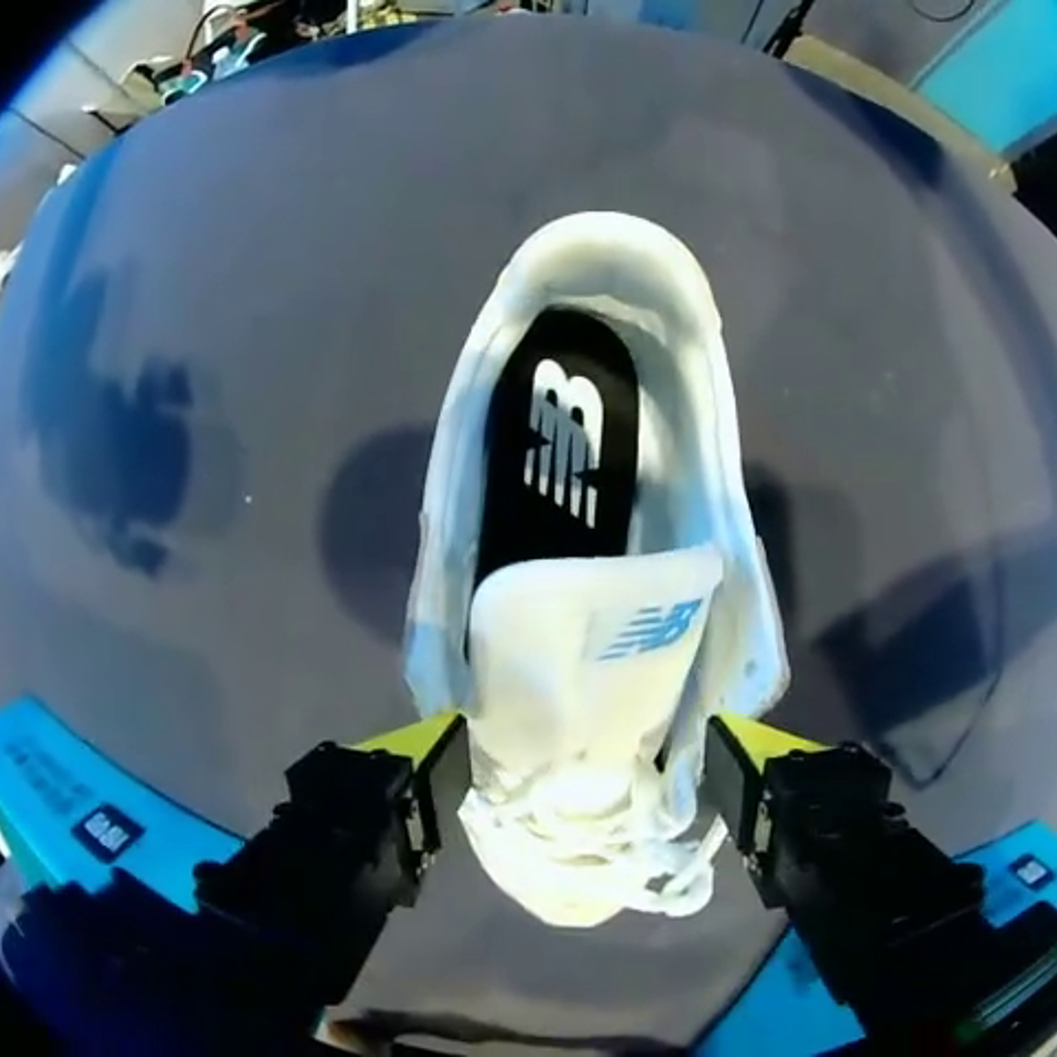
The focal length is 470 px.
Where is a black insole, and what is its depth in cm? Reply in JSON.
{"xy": [562, 417], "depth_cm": 15.9}
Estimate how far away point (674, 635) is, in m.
0.11
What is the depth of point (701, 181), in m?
0.20
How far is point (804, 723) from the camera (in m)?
0.23
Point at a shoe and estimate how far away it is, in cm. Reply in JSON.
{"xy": [591, 595], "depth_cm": 10.2}
